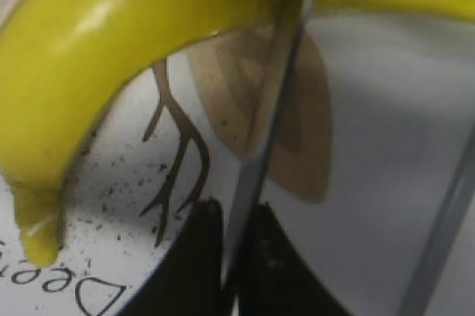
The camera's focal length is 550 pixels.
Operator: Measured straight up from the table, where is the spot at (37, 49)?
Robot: ~33 millimeters
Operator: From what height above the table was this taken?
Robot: ~151 millimeters
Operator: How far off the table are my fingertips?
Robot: ~41 millimeters
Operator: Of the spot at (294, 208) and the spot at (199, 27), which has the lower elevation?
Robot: The spot at (294, 208)
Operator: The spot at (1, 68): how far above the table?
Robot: ~32 millimeters
